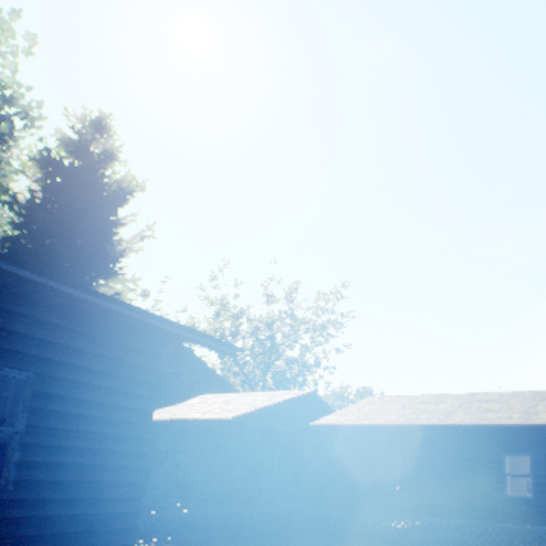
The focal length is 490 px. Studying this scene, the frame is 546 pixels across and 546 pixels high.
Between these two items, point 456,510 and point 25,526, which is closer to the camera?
point 25,526

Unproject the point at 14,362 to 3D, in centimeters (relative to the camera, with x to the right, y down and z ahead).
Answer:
(-330, 124, 673)

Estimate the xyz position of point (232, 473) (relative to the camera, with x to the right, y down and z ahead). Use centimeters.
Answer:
(-165, 850, 1971)

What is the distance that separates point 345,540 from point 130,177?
53.8 ft

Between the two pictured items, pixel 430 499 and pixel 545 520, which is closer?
pixel 545 520

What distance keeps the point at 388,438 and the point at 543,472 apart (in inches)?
238

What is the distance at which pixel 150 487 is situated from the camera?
2201cm

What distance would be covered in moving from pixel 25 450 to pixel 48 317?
1.81 m

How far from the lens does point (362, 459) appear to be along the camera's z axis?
1921 cm

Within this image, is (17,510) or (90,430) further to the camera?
(90,430)

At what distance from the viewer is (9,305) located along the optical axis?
6.86 metres

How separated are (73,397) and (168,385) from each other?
24495mm

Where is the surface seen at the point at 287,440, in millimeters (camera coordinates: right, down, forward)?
(763, 8349, 23146)

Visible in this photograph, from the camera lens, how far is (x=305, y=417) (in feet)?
81.4

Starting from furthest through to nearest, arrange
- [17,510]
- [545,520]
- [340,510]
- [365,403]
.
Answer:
[365,403] > [340,510] > [545,520] > [17,510]

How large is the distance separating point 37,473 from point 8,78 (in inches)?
708

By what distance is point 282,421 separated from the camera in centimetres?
2310

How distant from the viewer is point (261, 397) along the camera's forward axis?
24470mm

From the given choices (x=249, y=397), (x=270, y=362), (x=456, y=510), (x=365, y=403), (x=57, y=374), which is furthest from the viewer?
(x=270, y=362)

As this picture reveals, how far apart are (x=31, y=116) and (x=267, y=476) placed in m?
22.5

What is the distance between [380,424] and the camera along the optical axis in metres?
18.0

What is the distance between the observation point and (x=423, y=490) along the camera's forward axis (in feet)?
56.7

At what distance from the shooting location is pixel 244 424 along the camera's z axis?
20.8 m
